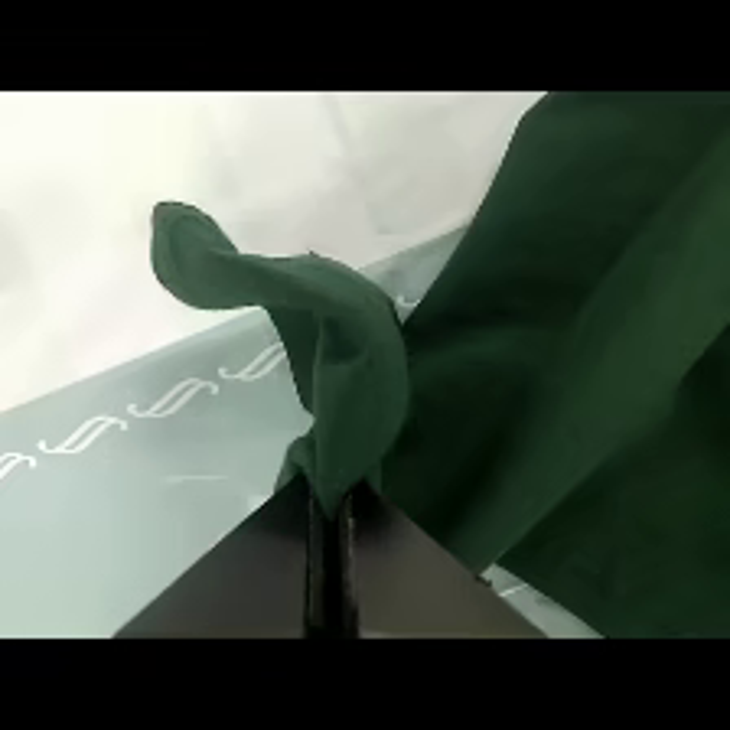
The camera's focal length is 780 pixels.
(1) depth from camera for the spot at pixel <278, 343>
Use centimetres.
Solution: Roughly 28.3 centimeters from the viewpoint.
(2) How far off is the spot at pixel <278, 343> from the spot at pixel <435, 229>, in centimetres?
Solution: Approximately 7.1 centimeters.
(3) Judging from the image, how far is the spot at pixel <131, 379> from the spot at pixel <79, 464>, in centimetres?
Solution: roughly 3.6 centimeters
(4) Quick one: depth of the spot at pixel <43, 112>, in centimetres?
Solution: I'd estimate 27.2 centimeters.
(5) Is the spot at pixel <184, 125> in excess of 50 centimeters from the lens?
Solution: no
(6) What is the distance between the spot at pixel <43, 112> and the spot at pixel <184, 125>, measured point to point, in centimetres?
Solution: Close to 4.8 centimeters.
